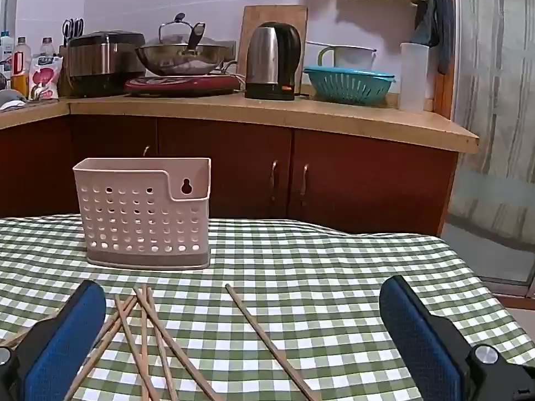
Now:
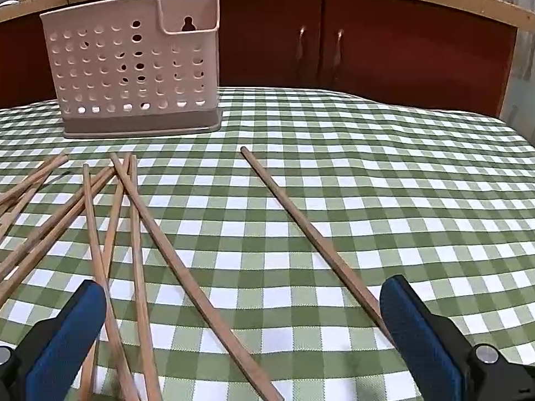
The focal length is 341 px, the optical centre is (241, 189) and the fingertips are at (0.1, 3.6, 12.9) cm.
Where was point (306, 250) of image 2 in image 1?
[268, 358]
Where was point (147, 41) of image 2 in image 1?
[158, 204]
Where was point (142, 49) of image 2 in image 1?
[154, 209]
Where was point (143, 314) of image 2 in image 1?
[174, 395]
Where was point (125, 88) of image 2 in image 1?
[140, 235]
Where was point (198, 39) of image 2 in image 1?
[196, 204]
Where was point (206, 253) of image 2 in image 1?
[207, 361]
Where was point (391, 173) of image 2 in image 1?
[331, 301]
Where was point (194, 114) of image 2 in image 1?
[191, 256]
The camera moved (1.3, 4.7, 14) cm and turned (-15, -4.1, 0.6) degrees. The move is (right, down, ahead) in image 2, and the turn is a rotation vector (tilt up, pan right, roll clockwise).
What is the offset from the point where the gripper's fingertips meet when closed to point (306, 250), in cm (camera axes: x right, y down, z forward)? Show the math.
Match in image 1: (268, 358)
Lens distortion: too large to triangulate
Estimated depth: about 20.8 cm
Right of the camera: about 4.1 cm
Down from the camera: about 3.8 cm
Offset = (right, down, depth) - fingertips = (4.1, 3.8, 20.8) - (0.1, 3.6, 12.9) = (4.0, 0.2, 7.9) cm
Between the fingers? no
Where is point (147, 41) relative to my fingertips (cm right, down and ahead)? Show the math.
Match in image 1: (158, 204)
Lens distortion: too large to triangulate
Estimated depth: about 29.5 cm
Right of the camera: about -9.0 cm
Down from the camera: about -14.1 cm
Offset = (right, down, depth) - fingertips = (-9.0, -14.1, 29.5) - (0.1, 3.6, 12.9) = (-9.1, -17.7, 16.6) cm
Between the fingers? no
